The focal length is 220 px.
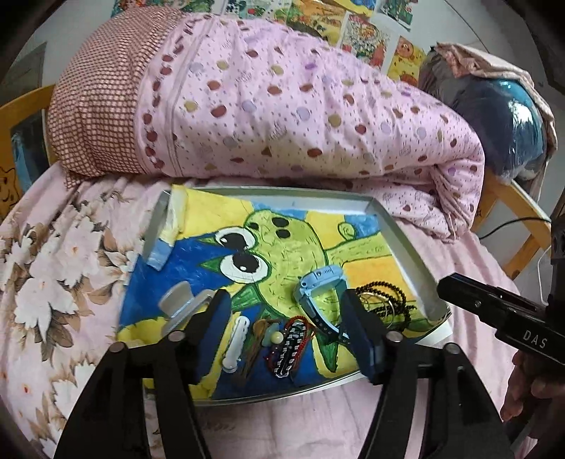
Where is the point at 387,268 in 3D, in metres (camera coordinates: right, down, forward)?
(0.157, 0.045, 0.298)

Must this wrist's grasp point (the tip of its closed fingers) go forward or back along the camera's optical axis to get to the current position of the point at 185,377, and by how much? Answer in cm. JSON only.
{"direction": "back", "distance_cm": 7.3}

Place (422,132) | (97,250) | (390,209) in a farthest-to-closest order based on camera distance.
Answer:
(390,209) → (422,132) → (97,250)

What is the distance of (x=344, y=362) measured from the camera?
185 millimetres

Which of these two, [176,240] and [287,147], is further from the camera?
[287,147]

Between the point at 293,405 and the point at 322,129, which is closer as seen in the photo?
the point at 293,405

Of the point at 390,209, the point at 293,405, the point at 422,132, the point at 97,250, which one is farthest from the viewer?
the point at 390,209

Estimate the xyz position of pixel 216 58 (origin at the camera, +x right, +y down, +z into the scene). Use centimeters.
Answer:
(-9.7, -26.2, 22.5)

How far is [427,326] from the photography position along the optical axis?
22.1 centimetres

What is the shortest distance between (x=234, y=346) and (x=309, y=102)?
298mm

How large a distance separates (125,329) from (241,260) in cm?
15.3

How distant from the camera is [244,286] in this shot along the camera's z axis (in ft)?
0.748

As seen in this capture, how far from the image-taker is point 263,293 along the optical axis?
22.7 cm

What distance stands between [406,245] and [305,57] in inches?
13.43

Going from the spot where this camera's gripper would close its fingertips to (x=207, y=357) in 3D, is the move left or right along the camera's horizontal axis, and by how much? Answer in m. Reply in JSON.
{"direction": "left", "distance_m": 0.030}

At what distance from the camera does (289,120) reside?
0.816ft

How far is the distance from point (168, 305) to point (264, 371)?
100 mm

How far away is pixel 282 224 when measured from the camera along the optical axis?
311 millimetres

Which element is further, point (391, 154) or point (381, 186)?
point (381, 186)

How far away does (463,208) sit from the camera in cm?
35.0

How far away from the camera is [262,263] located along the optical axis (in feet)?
0.837

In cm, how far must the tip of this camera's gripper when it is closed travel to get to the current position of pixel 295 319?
9.2

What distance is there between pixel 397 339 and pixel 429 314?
0.250 m

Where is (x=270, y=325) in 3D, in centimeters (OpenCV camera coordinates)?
(-1.3, 8.2, 19.5)

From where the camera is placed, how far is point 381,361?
0.066 m

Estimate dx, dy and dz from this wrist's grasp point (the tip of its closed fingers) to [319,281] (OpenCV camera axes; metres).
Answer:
(0.035, 0.007, 0.074)

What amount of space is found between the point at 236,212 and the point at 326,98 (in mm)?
205
